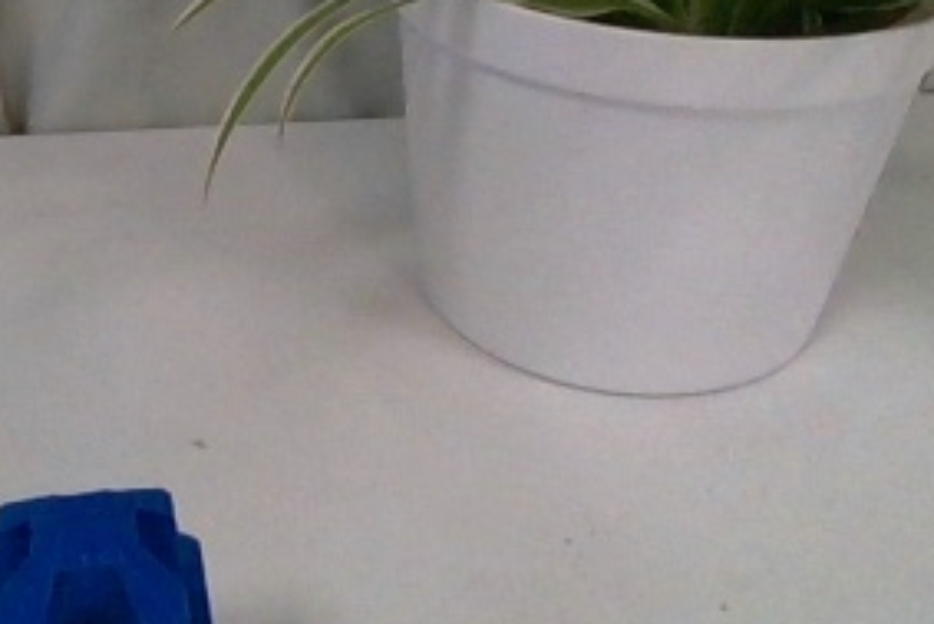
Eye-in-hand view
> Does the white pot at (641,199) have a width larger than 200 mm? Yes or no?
No
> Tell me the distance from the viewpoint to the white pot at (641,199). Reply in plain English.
The camera is separated from the white pot at (641,199) by 14.3 in.
